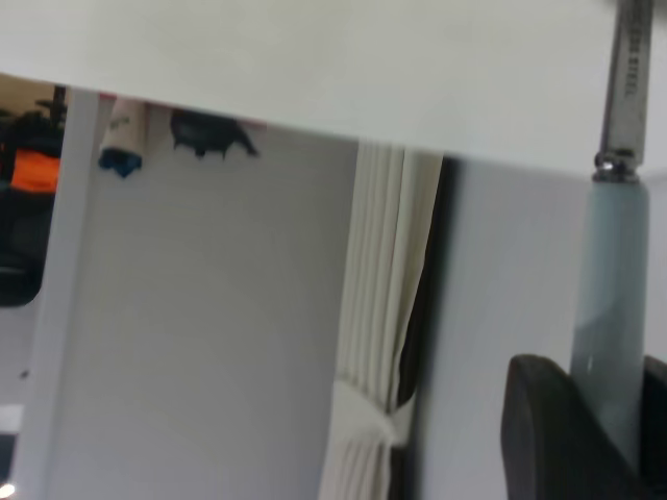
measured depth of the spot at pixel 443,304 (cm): 118.2
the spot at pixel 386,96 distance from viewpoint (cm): 46.0
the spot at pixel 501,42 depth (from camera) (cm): 34.0
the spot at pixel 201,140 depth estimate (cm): 141.4
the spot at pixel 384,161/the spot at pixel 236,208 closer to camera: spot at pixel 384,161
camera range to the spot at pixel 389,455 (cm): 118.8
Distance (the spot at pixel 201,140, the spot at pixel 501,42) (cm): 115.2
